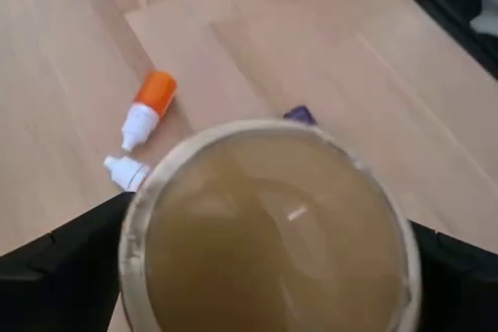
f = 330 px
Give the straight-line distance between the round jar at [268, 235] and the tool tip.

approximately 1.6 in

